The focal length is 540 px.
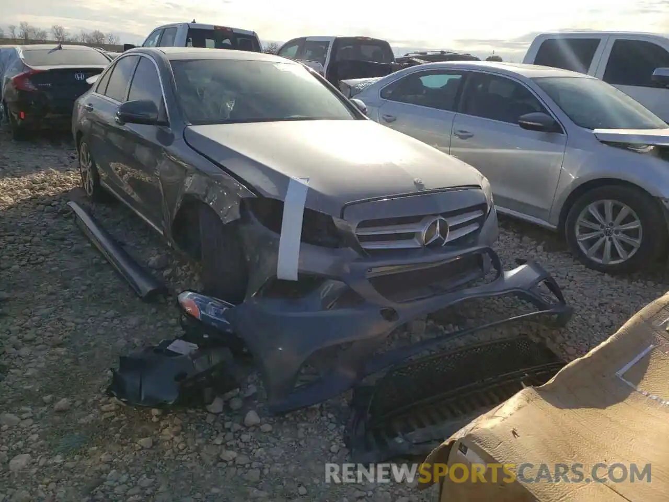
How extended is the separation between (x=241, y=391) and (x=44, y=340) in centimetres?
134

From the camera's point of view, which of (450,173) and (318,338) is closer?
(318,338)

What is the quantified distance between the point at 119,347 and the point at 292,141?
64.3 inches

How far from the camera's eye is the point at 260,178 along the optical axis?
9.52 ft

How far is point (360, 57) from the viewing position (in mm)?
10789

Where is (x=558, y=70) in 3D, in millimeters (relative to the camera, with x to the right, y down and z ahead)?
(2263, -1815, 5473)

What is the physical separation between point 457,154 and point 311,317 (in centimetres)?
345

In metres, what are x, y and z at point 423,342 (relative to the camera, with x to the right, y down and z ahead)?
(0.44, 0.45, 2.69)

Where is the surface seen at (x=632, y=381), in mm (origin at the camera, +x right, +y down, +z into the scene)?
(1009, 441, 1837)

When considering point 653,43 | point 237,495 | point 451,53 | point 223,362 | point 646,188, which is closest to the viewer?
point 237,495

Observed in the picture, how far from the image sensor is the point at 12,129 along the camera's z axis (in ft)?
27.6

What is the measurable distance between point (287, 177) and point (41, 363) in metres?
1.78

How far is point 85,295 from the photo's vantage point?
12.6ft

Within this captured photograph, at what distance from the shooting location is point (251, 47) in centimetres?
988

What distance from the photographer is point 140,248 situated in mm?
4684

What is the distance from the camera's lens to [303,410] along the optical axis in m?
2.80

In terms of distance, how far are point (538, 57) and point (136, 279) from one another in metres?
6.45

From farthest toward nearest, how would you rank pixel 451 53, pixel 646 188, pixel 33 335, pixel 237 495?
pixel 451 53 → pixel 646 188 → pixel 33 335 → pixel 237 495

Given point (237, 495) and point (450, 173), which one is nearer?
point (237, 495)

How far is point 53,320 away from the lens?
352 cm

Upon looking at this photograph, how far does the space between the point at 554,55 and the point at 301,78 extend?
4.70 meters

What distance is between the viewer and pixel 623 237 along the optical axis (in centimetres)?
449
